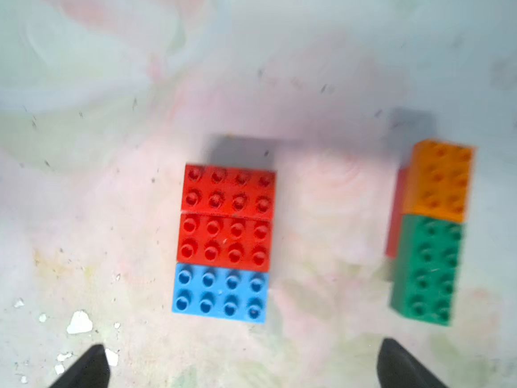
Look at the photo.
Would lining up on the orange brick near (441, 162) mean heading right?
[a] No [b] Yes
b

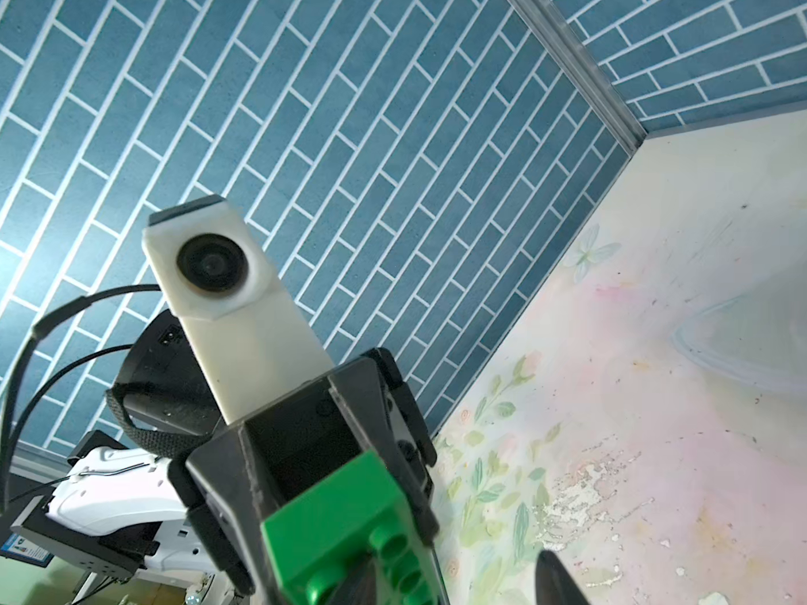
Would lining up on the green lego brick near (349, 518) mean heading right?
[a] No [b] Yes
a

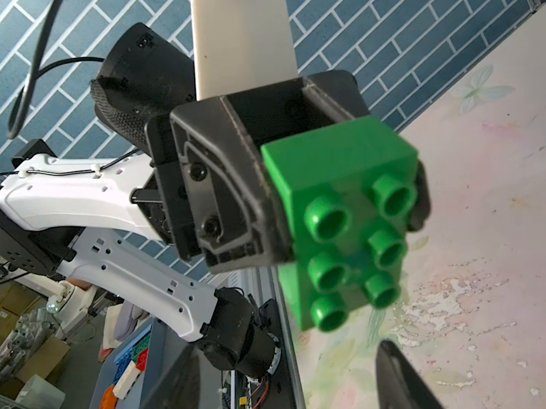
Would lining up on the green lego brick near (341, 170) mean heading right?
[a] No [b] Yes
b

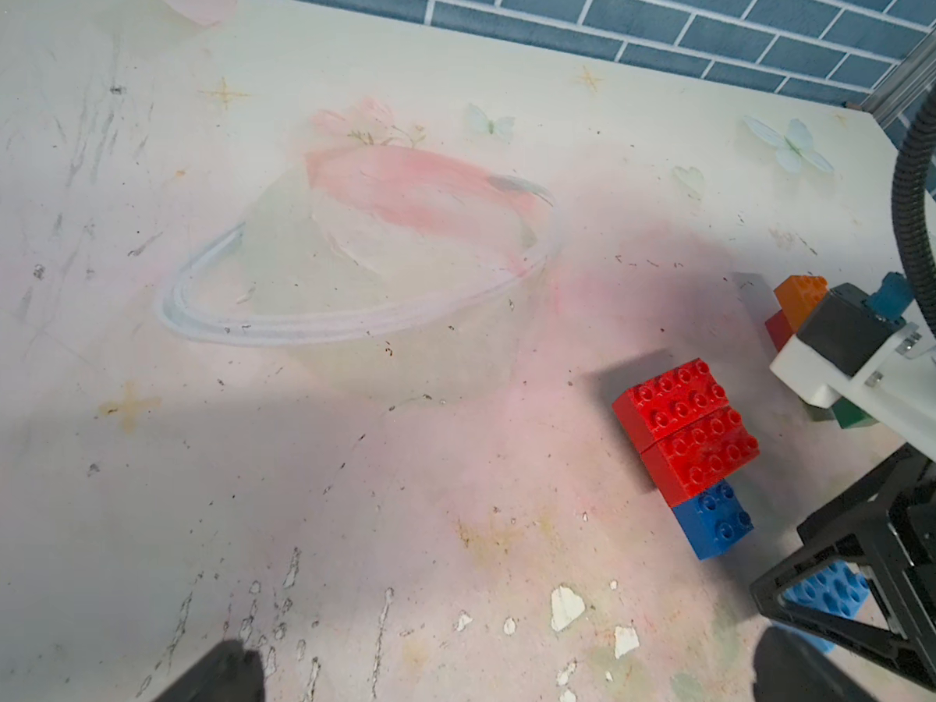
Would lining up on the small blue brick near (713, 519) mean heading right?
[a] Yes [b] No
a

